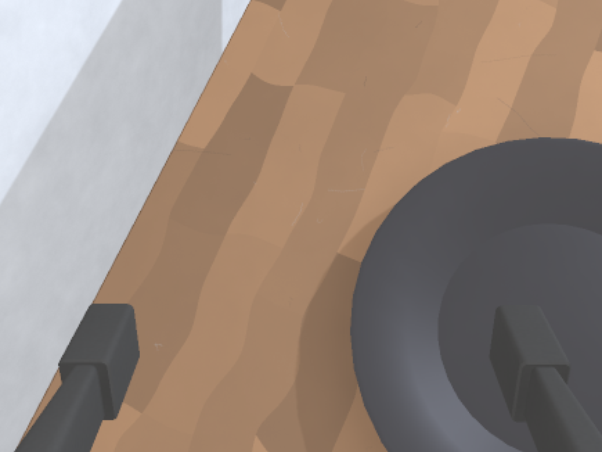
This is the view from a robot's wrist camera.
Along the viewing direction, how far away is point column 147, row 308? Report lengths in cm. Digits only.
47.8
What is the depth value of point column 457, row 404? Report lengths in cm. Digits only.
43.1
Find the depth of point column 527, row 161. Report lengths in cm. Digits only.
47.1
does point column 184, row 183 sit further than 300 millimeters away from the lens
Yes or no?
Yes.
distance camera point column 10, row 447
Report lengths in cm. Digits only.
87.2
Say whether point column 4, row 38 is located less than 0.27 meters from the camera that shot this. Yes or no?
No.
